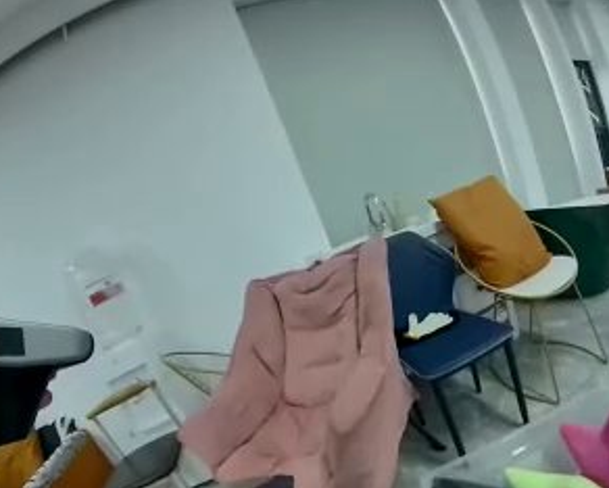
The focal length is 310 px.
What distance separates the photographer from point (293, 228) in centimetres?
177.8

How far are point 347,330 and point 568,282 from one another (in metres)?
0.891

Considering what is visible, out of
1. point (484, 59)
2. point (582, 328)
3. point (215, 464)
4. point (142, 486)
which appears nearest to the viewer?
point (215, 464)

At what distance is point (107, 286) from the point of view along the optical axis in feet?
4.651

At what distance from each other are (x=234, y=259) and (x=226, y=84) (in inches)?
38.16

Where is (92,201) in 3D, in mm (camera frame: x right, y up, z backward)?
(-1119, 269, -1614)

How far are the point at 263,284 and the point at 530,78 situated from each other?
2.761 meters

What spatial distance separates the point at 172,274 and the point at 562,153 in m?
3.110

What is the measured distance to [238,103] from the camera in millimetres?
1770

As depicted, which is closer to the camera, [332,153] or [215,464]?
[215,464]

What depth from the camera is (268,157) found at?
1.779 metres

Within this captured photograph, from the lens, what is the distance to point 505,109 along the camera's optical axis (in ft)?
6.749

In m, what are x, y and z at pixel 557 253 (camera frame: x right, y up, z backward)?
(1.212, 0.019, -1.249)

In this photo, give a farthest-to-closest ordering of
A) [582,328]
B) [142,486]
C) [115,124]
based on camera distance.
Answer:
[115,124], [582,328], [142,486]

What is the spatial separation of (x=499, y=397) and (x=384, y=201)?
1.208 m

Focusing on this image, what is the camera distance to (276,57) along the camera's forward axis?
6.337ft

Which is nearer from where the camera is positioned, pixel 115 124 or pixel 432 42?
pixel 115 124

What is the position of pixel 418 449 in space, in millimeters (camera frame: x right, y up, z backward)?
(446, -818, -1027)

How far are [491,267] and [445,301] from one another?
23.8 cm

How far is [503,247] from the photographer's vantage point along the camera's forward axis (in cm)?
115.6

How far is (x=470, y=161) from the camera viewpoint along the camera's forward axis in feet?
7.035

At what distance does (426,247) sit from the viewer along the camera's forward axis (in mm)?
1264

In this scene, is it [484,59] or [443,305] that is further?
[484,59]
